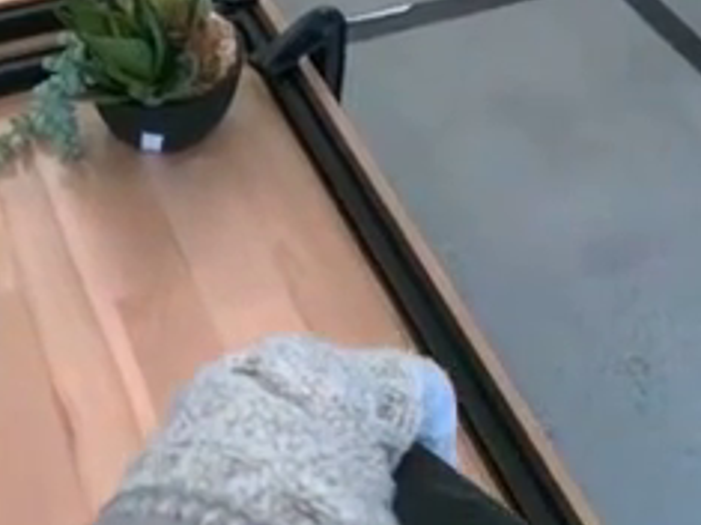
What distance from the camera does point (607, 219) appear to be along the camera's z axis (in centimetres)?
176.9

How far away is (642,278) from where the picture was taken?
5.522ft

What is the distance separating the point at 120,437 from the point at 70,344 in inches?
2.56

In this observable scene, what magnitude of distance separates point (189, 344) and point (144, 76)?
154mm

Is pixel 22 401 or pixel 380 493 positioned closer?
pixel 380 493

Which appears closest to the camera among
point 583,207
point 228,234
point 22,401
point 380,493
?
point 380,493

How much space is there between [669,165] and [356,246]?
1.424 meters

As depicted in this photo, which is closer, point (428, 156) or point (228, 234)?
point (228, 234)

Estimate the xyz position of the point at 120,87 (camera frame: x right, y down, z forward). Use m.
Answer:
(-0.133, -0.100, 0.554)

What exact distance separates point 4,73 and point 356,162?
0.795 feet

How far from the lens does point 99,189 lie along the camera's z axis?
1.938ft

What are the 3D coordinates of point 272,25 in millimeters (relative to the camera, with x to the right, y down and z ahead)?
(-55, -161, 668)

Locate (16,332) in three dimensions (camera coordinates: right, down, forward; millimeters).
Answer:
(-184, 38, 518)

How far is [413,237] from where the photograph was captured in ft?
1.856

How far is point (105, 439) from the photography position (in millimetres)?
482

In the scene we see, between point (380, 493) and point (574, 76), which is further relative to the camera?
point (574, 76)

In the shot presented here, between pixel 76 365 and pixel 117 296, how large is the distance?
0.165 feet

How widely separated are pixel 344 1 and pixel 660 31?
666 mm

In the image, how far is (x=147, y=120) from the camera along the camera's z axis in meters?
0.574

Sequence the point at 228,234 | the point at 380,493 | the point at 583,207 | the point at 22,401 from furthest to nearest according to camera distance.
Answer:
the point at 583,207
the point at 228,234
the point at 22,401
the point at 380,493

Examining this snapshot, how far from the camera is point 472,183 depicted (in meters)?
1.796

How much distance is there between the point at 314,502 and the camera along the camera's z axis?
0.258 ft

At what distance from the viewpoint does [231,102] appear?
64.9cm
